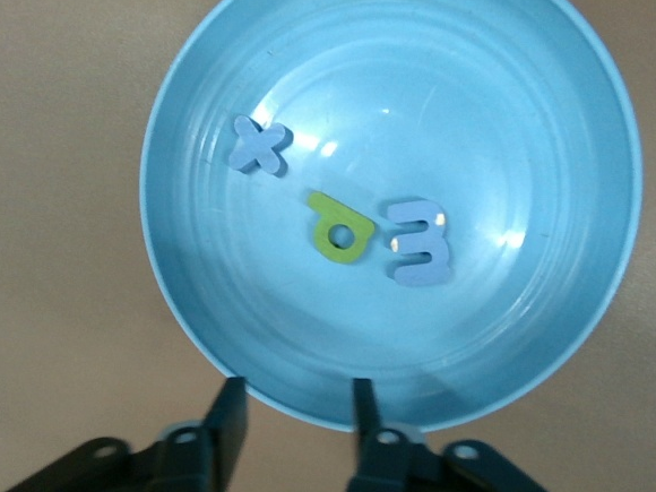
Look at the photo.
Is the spot at pixel <235, 173> less than 8 centimetres out from the lens? Return a boolean. False
Camera-to-spot at pixel <183, 126> range? About 19.0 centimetres
What's the range from the camera to the spot at pixel <475, 261>? About 19.3 centimetres
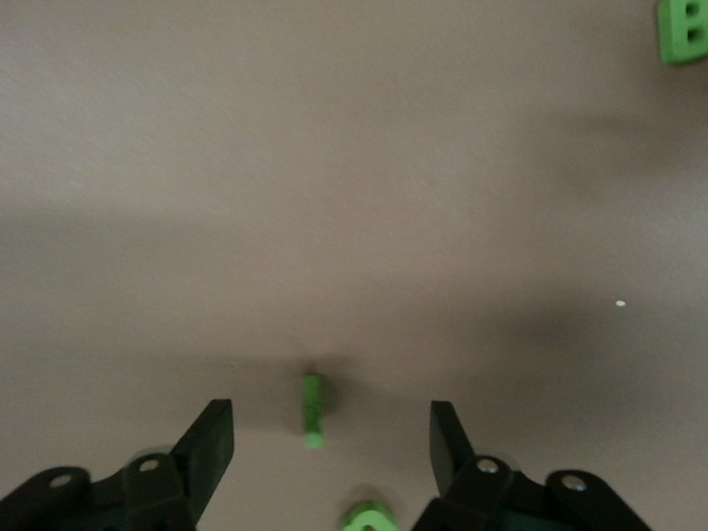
Is the spot at pixel <372, 212> less than 10 centimetres out from the lens? Return a boolean. False
Camera-to-spot at pixel <584, 175> range? About 21.6 centimetres
What's the range from the camera to the spot at pixel <199, 110>? About 19.6 centimetres
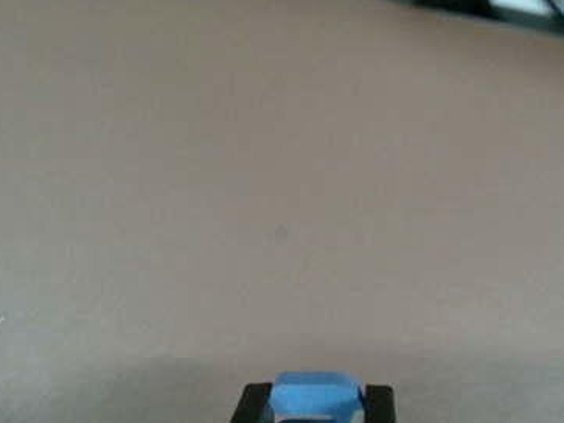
Is the spot at pixel <257, 394> less than 7 centimetres out from the lens? Return a boolean. False
Camera-to-spot at pixel <100, 422> range? About 23.1 centimetres
What's the range from the camera to the spot at pixel <272, 363>? About 24.0 centimetres
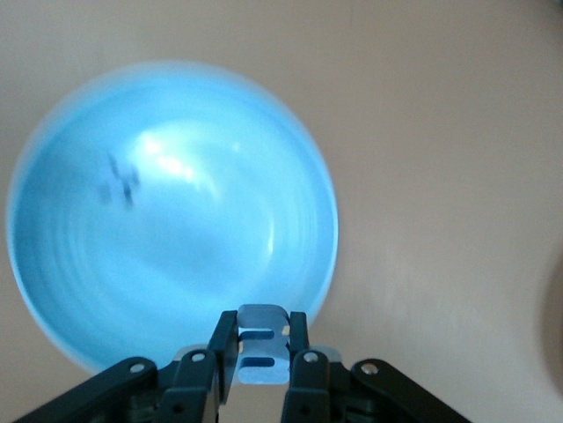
Is the spot at pixel <107, 188> less than 32 centimetres out from the lens? Return a boolean. True
Camera-to-spot at pixel <233, 213> range? About 23.3 centimetres
What's the range from the camera to the spot at pixel <449, 79>? About 25.5 centimetres
